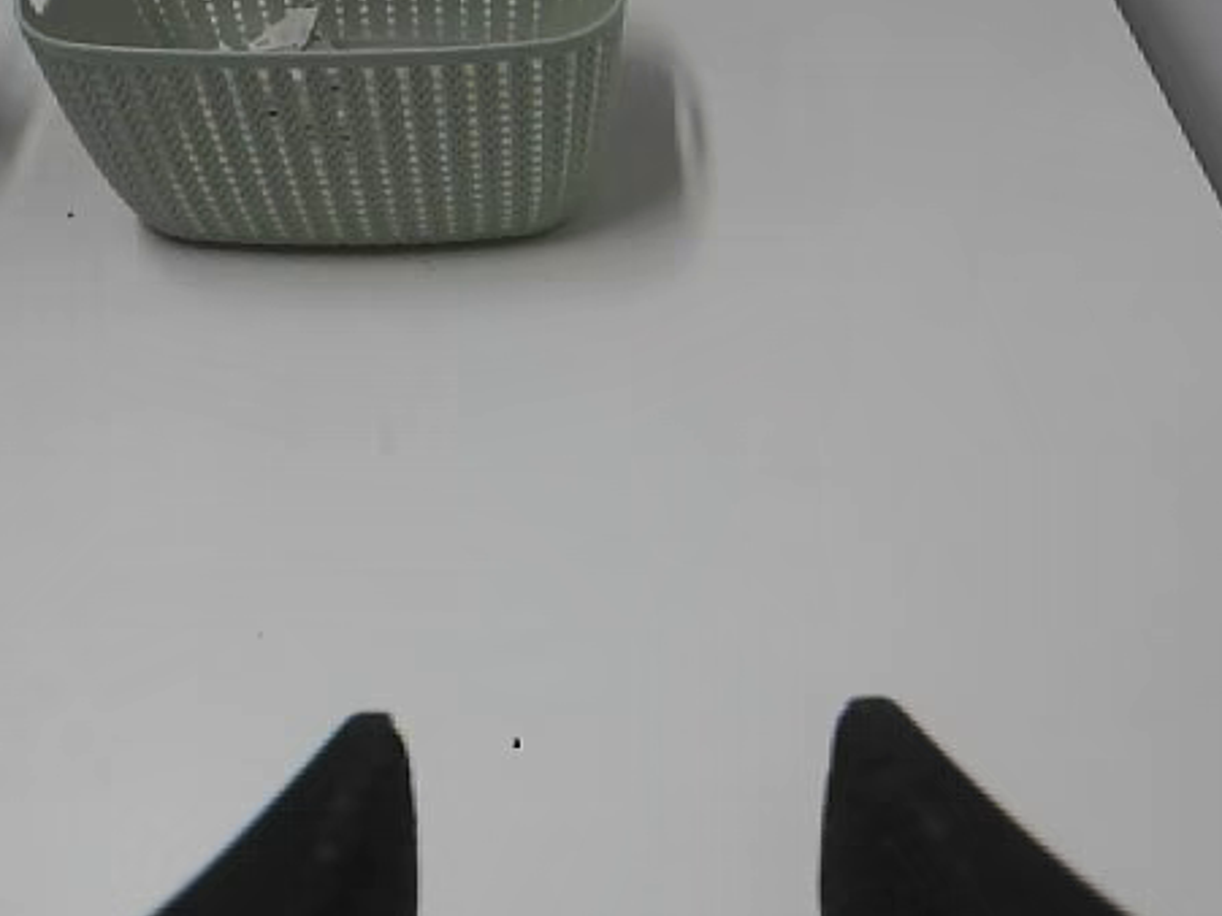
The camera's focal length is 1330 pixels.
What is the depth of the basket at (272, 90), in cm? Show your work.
Real size ≈ 18.3 cm
Edges: (55, 90), (611, 90)
Apparent size = 611 - 55 = 556 px
Depth = focal length × real size / apparent size = 1330 × 18.3 / 556 = 43.8 cm
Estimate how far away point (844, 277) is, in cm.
48.6
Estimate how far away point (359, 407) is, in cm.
44.8
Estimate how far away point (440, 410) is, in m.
0.447
